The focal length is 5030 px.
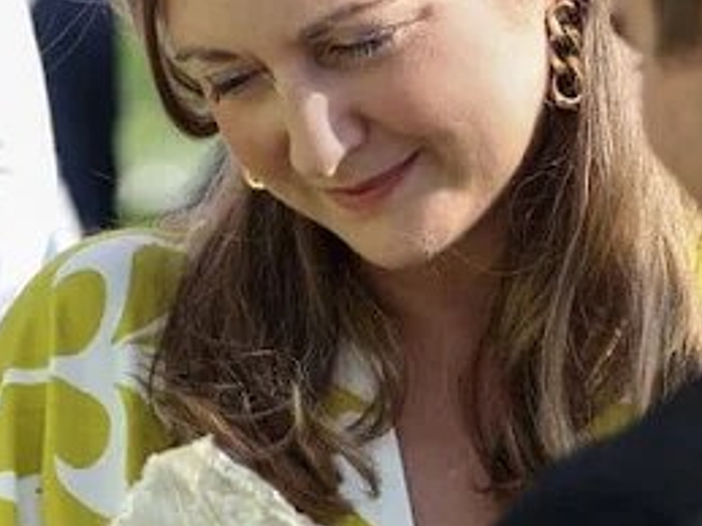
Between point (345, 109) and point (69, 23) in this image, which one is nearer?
point (345, 109)

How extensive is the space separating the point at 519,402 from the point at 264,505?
0.89m

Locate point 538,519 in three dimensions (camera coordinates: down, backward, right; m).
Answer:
(0.14, -2.79, 0.10)

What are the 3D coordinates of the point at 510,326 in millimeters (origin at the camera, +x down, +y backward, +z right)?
(62, -4923, 156)

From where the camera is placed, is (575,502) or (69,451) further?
(69,451)

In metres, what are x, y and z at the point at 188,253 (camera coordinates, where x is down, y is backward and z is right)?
(-0.01, -5.01, -0.16)

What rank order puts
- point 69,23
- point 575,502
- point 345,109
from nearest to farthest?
1. point 575,502
2. point 345,109
3. point 69,23

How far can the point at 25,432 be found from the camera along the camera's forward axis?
4.80 metres

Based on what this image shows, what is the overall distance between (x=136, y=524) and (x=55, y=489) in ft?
2.13

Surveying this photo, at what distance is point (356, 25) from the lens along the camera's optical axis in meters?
4.65

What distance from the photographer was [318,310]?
495 cm

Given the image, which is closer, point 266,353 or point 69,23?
point 266,353

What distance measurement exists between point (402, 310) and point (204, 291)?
0.22 meters

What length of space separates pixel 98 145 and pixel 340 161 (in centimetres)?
268

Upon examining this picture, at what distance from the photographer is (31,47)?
6.00 meters

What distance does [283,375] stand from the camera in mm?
4865

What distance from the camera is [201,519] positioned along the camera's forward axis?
4.05m

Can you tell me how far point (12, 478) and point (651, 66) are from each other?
1.71 metres

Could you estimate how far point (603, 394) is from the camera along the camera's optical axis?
4864 mm

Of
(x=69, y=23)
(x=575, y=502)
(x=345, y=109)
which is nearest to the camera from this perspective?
(x=575, y=502)

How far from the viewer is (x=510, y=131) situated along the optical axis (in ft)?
15.8

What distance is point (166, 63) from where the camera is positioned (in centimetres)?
495

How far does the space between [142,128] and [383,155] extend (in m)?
8.18
